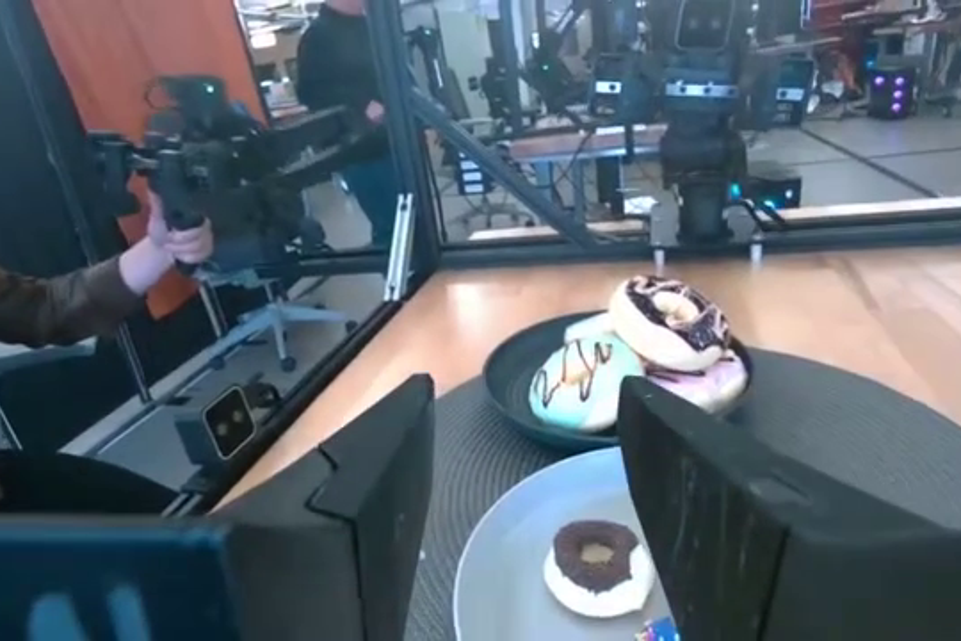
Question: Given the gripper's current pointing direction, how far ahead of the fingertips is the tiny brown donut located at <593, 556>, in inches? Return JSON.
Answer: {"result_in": 4.6}

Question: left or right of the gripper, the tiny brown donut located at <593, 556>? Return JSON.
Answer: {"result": "right"}

